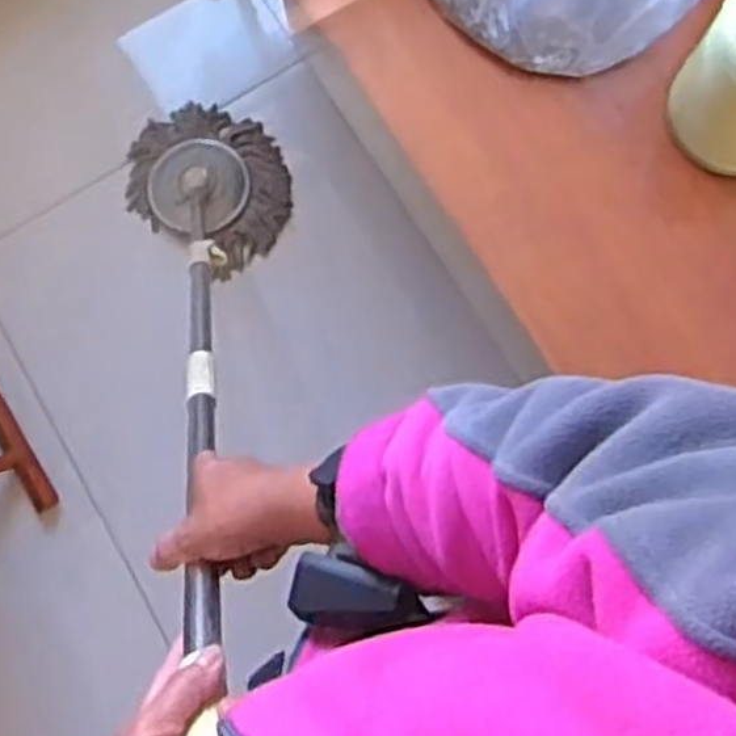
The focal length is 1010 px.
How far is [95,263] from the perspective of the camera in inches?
59.03

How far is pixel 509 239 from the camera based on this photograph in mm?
1041

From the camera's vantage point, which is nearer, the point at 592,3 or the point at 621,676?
the point at 621,676

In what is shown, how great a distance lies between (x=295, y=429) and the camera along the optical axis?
149.1 centimetres

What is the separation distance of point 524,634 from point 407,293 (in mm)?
1161

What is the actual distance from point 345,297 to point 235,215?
204 mm

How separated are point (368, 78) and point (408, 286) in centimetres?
47.3

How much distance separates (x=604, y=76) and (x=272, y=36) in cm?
69.3

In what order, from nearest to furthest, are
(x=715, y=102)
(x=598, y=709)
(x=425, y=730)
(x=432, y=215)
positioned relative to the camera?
(x=598, y=709) < (x=425, y=730) < (x=715, y=102) < (x=432, y=215)

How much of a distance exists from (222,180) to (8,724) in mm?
779

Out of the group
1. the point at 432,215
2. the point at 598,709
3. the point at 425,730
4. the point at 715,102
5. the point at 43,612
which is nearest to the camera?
the point at 598,709

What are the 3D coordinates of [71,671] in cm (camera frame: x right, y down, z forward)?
(-39.0, 39.1, 140.9)

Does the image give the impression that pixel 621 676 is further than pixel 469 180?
No

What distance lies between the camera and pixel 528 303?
103.8 centimetres

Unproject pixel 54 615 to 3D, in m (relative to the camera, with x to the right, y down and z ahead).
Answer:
(-0.417, 0.322, 1.414)

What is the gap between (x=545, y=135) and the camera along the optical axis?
3.430 ft

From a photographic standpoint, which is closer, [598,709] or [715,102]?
[598,709]

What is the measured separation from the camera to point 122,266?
1502 millimetres

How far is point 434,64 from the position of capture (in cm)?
103.6

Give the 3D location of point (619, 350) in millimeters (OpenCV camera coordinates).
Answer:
(256, -21, 1032)

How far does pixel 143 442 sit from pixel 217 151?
1.426 ft

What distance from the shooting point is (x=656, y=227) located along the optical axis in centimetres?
103.2

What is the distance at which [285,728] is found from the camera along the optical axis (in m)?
0.32
